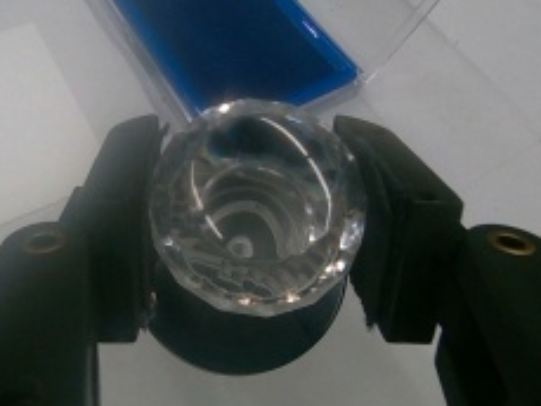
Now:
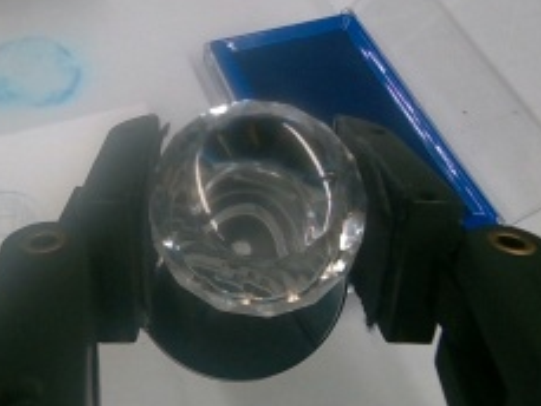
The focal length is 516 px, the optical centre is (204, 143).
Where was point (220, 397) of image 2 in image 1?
hidden
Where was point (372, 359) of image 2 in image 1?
hidden
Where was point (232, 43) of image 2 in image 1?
out of view
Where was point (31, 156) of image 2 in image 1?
out of view
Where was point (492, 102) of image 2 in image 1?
out of view
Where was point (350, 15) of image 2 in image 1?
out of view
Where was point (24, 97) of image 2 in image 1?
out of view
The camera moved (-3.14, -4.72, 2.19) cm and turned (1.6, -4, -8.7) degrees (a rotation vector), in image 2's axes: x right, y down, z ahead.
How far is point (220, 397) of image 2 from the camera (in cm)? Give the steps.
In image 1: hidden, so can't triangulate
Depth by eye ≈ 18.5 cm
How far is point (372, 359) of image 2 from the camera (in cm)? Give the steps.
In image 1: hidden, so can't triangulate
Depth by eye ≈ 19.7 cm
